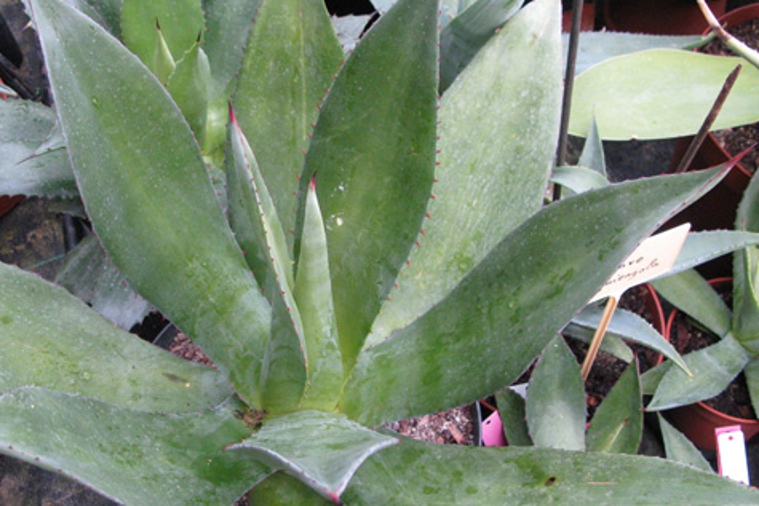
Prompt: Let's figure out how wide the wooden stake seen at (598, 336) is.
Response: 0.6 cm

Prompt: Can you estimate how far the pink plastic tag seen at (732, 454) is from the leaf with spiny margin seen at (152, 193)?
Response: 50.5 cm

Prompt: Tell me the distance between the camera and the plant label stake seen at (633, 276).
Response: 72.5 cm

